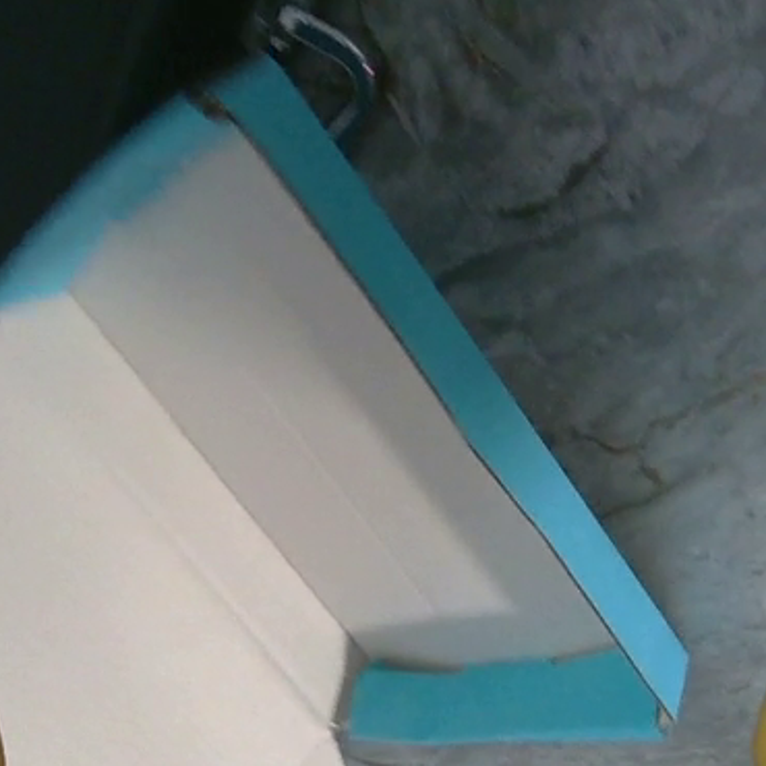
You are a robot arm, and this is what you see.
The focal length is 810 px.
1. What's the approach distance from the fingertips to the case seen at column 61, row 67?
Roughly 22.7 centimetres ahead of the tips.
2. Along the approach direction, how far must the gripper still advance to reach the box seen at column 185, row 460?
Around 18.4 centimetres forward.
3. I want to know the distance between the gripper fingertips and the metal latch seen at column 330, row 50.
About 21.5 centimetres straight-line.
4. How far do I need to slide sideways to line up with the box seen at column 185, row 460?
6.6 centimetres left to line up with the box seen at column 185, row 460.
5. how much up/down does the arm need to go, in the tool frame, to face the case seen at column 61, row 67 straight on
The case seen at column 61, row 67 is 6.4 centimetres up.
6. left/right distance from the fingertips to the case seen at column 61, row 67
10.5 centimetres left, approximately.
